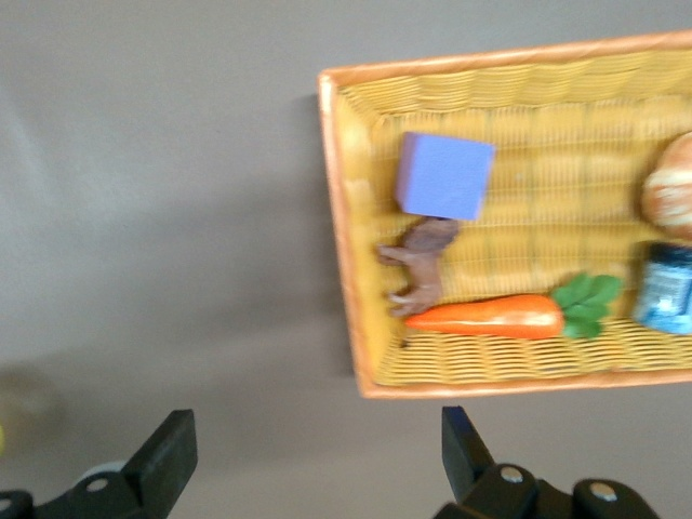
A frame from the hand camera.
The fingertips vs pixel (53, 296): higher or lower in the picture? lower
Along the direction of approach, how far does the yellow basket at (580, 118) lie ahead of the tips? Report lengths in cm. 22.9
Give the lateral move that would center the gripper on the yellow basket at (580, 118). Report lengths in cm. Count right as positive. 22.2
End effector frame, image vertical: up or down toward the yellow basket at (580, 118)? up
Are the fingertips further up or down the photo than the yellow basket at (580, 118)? down
